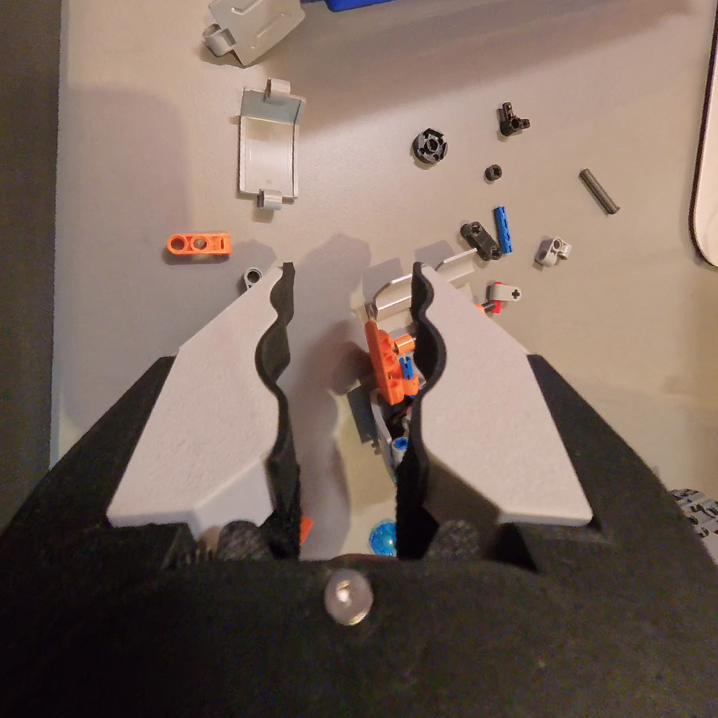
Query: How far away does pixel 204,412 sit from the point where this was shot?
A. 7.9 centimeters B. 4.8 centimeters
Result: A
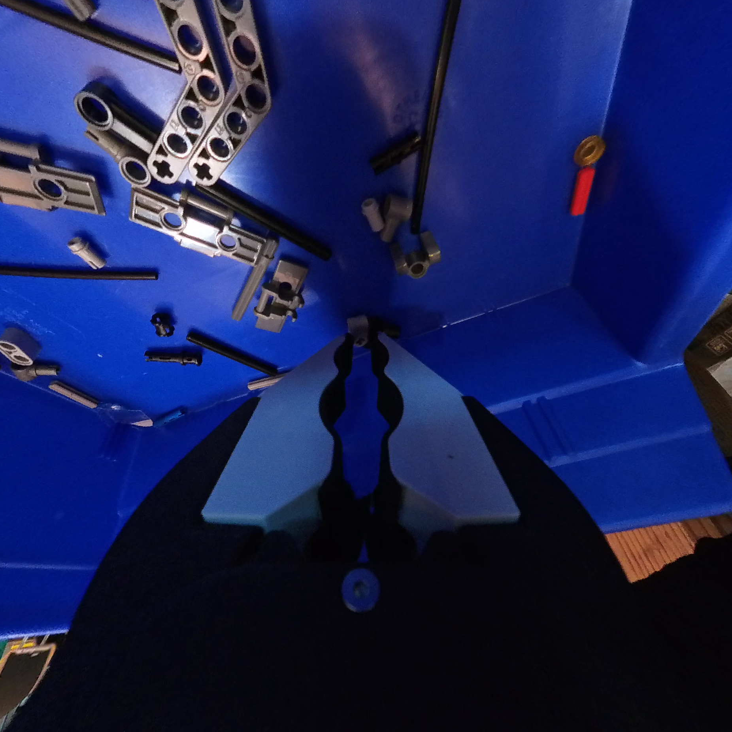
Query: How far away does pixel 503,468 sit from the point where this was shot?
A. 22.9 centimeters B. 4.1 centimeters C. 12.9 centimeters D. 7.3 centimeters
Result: D
